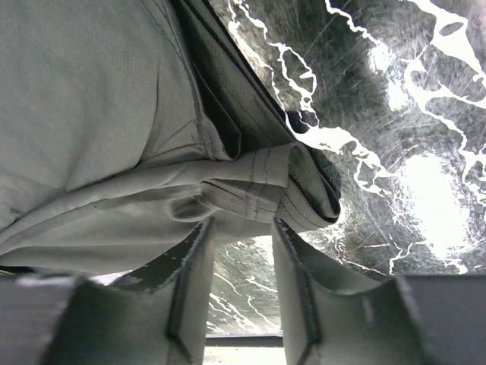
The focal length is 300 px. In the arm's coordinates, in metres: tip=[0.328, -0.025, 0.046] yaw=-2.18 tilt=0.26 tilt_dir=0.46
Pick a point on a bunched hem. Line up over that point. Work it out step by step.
Bunched hem: at (262, 179)
Where the gripper would land: (250, 197)
Error right in the picture ≈ 0.006 m
Error up in the picture ≈ 0.013 m
Picture right, in the arm's axes = (cos(yaw), sin(yaw)) = (cos(-2.18), sin(-2.18)) = (-0.572, -0.820)
Picture up, in the arm's axes = (-sin(yaw), cos(yaw)) = (0.820, -0.572)
Move = error right × picture right + error up × picture up = 0.006 × (-0.572, -0.820) + 0.013 × (0.820, -0.572) = (0.007, -0.012) m
Target = tip + move = (0.328, -0.025) + (0.007, -0.012) = (0.335, -0.037) m
Length of the move = √(0.007² + (-0.012)²) = 0.014 m
Lined up already (within 0.02 m)? 0.014 < 0.02, so yes
